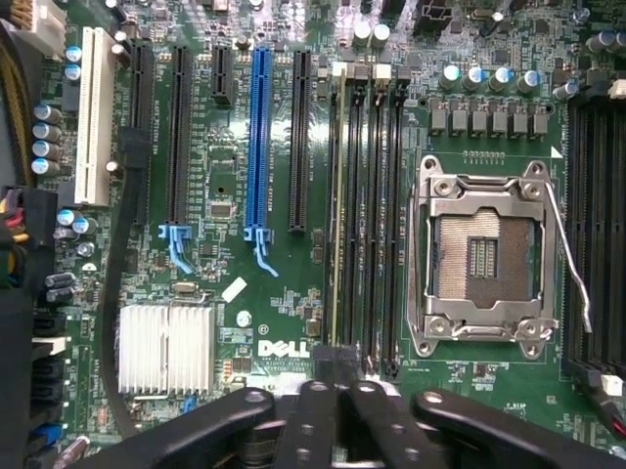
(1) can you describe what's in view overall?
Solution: a green circuit board fills most of the view, with long black slots, a blue slot, a white slot and a square socket in a metal frame. a pale finned block sits at the lower left, and cables and dark parts run along the left edge. the black gripper reaches in from the bottom.
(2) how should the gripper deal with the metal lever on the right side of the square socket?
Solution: hold it by its free end and move it gently, without touching the contacts inside the socket.
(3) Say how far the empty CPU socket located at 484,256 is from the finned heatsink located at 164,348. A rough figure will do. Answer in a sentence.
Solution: The real-world distance between the empty CPU socket located at 484,256 and the finned heatsink located at 164,348 is approximately 167 millimetres.
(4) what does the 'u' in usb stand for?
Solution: universal
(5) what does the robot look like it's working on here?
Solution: assembling or servicing a computer
